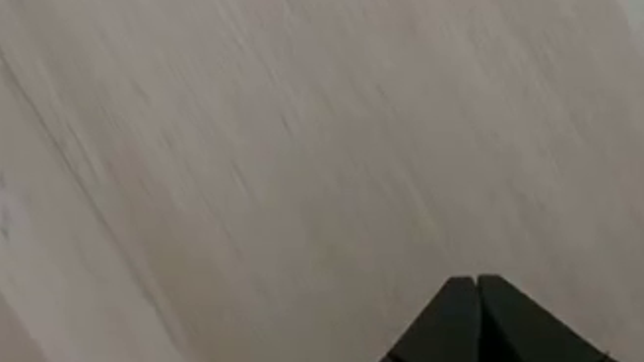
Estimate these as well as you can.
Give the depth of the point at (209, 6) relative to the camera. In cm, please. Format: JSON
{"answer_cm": 12.7}
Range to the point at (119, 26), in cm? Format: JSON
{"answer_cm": 12.8}
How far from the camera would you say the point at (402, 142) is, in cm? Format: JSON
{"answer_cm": 12.4}
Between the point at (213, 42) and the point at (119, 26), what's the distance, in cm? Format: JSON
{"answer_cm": 1.8}
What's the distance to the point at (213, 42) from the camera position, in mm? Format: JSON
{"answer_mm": 127}
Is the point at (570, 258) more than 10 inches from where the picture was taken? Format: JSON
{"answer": false}
